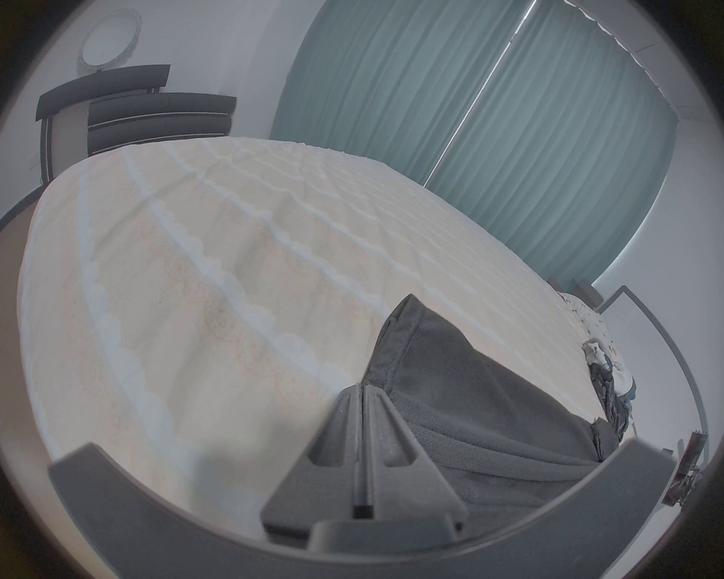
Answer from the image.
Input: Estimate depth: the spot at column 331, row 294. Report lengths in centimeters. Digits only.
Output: 15.0
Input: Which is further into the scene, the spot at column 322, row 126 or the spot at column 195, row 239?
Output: spot at column 322, row 126
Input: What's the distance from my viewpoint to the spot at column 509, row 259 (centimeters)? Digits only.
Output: 68.7
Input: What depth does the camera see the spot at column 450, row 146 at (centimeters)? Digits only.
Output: 110.9
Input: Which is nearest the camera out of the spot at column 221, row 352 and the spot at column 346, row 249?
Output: spot at column 221, row 352
